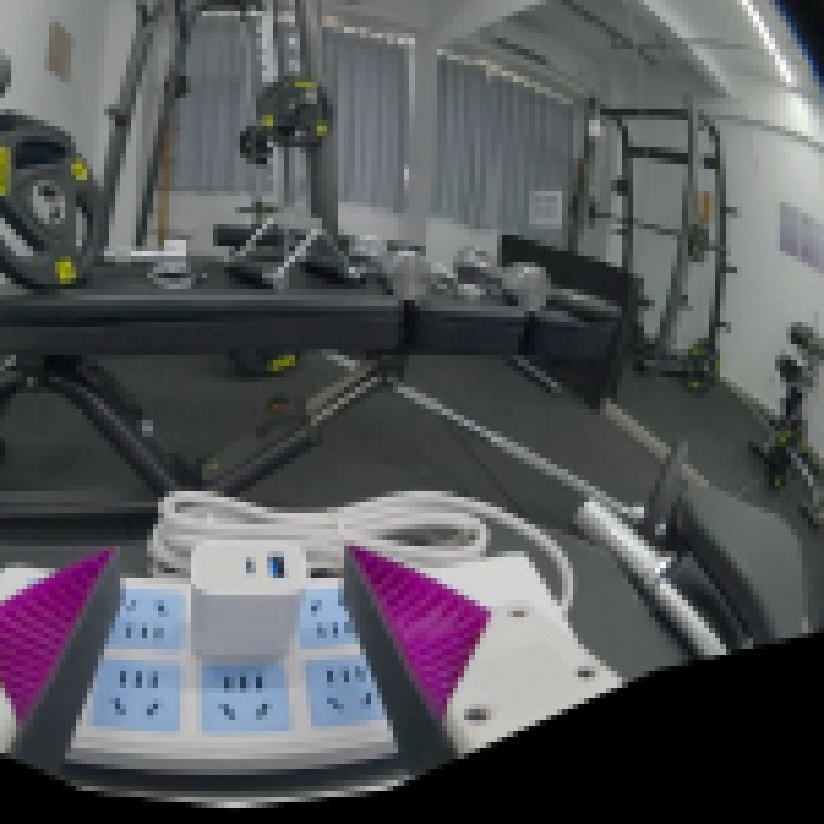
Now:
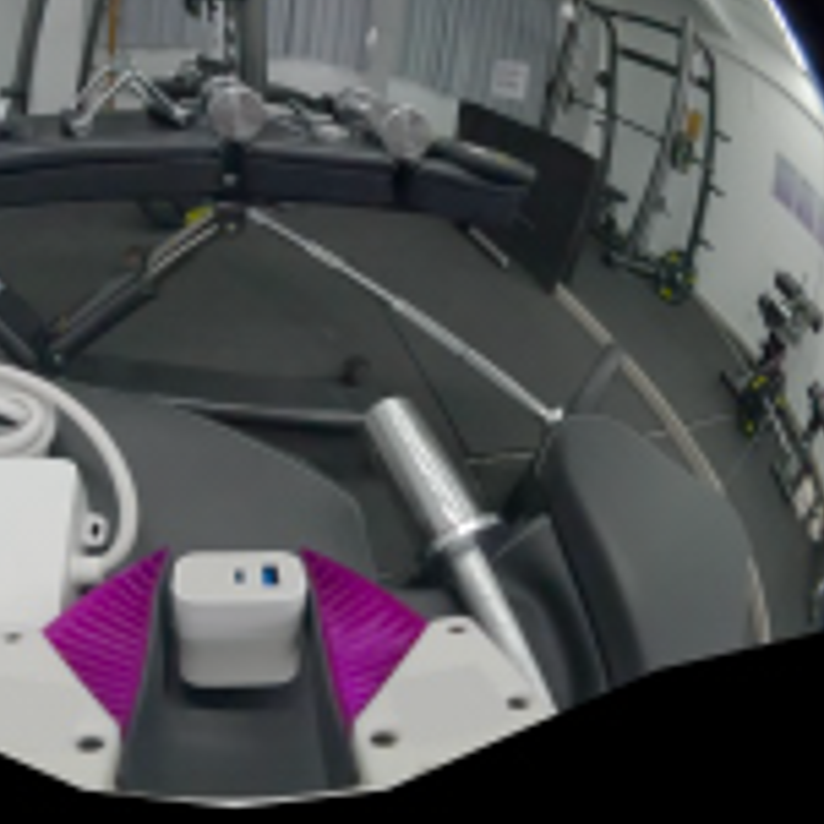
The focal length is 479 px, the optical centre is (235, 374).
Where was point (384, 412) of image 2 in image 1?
[590, 510]
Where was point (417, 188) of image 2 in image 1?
[539, 335]
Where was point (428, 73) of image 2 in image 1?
[460, 208]
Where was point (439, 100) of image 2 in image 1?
[473, 235]
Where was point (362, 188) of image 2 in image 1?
[503, 339]
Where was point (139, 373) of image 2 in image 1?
hidden
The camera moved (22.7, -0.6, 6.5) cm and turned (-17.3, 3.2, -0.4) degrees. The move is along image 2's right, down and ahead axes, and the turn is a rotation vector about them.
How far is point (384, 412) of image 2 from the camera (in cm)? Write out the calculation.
Match in image 1: (590, 510)
Lens distortion: too large to triangulate
Depth ~ 34.9 cm
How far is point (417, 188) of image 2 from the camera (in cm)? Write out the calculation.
Match in image 1: (539, 335)
Lens distortion: too large to triangulate
Depth ~ 60.5 cm
